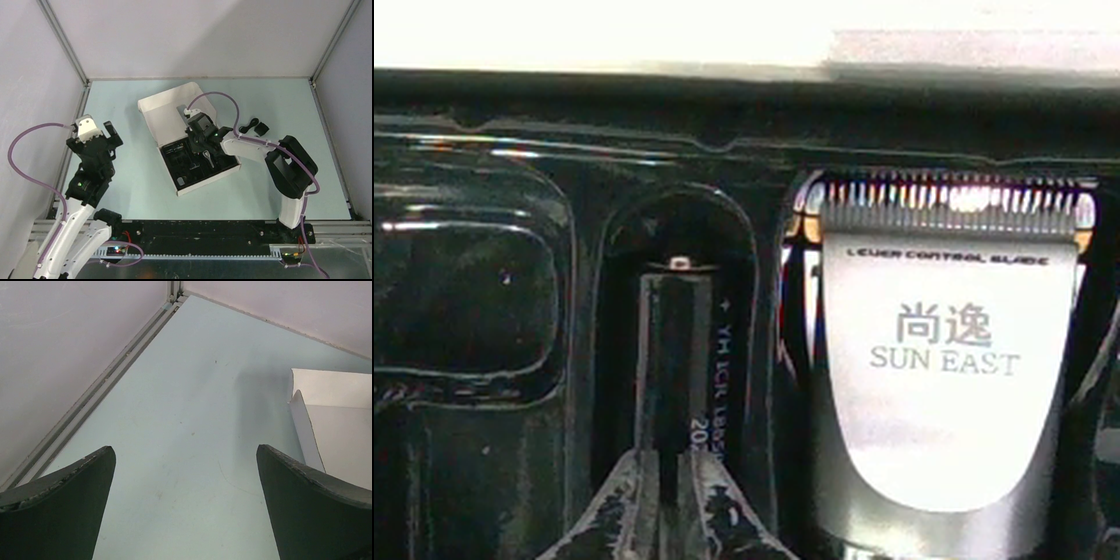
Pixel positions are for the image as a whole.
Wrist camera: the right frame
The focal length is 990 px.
Find the depth of the surface at <886, 47>. Use a full sentence. In camera coordinates, the surface at <886, 47> has a depth of 13.2 cm.
Tell me the distance between the surface at <492, 551> and the clipper near <946, 390>. Use a full sentence. The surface at <492, 551> and the clipper near <946, 390> are 9.1 cm apart.
What's the camera's distance to the clipper near <946, 390>? Use a full sentence. The distance between the camera and the clipper near <946, 390> comes out to 15.1 cm.
Of the surface at <492, 551> and the surface at <964, 317>, which lies nearer to the camera? Use a full sentence. Measured from the camera, the closer of the surface at <492, 551> and the surface at <964, 317> is the surface at <964, 317>.
